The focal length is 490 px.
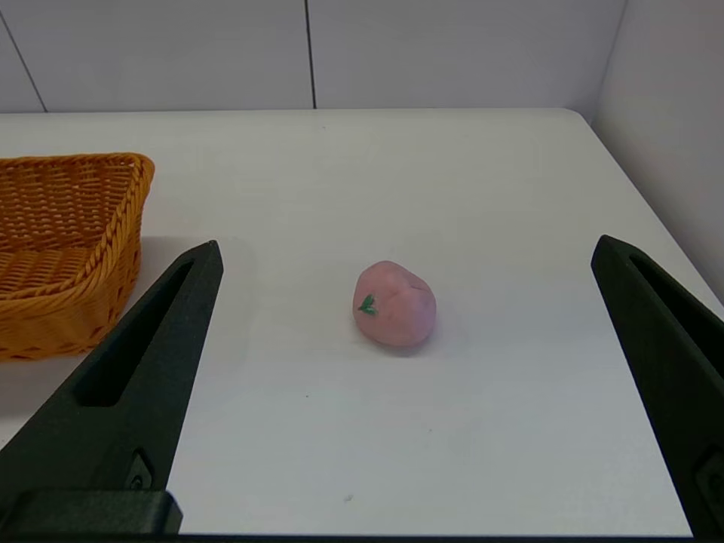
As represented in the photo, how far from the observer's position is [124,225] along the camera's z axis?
326 mm

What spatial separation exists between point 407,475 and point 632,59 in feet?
1.78

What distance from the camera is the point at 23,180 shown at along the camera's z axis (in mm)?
393

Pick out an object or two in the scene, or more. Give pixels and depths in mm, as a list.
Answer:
- peach (395, 304): 307 mm
- basket (7, 249): 416 mm

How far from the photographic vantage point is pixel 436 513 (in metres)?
0.24

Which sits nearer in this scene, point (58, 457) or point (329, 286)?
point (58, 457)

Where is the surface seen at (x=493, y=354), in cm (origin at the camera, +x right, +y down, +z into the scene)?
(8.7, 5.5, 32.2)

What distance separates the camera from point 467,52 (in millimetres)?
613

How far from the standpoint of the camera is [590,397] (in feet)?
0.96

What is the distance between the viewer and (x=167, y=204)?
1.585 feet

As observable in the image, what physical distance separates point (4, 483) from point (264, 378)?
0.832 ft

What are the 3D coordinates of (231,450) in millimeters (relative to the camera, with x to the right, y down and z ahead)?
(-73, 101, 273)

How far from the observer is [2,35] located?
620 mm

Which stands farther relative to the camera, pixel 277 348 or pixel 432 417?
pixel 277 348

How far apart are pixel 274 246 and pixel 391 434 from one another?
20.8 centimetres

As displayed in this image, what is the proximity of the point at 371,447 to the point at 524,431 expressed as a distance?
0.09 metres

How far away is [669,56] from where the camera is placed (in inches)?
19.04

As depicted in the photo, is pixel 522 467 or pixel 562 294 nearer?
pixel 522 467
